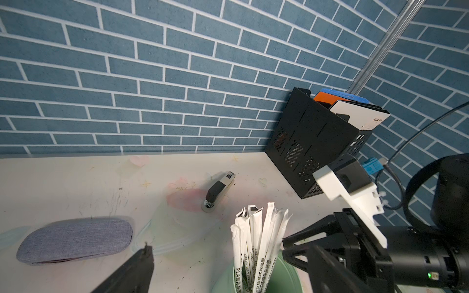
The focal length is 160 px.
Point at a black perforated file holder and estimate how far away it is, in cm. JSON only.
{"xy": [313, 135], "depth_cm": 51.4}
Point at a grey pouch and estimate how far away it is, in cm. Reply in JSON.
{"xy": [79, 239], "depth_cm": 29.8}
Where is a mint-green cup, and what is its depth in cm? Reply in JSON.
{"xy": [290, 282], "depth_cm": 23.2}
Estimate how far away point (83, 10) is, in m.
0.314
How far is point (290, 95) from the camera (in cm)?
57.4
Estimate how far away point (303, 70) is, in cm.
56.6
